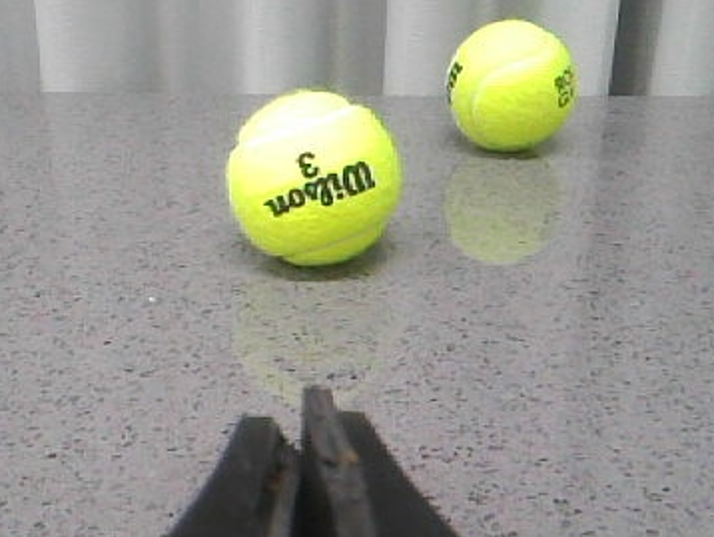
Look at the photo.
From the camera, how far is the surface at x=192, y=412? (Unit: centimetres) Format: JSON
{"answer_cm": 29.2}
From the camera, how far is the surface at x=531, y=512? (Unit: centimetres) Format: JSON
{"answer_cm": 25.2}
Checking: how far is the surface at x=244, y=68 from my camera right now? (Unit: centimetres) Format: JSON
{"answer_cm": 66.1}
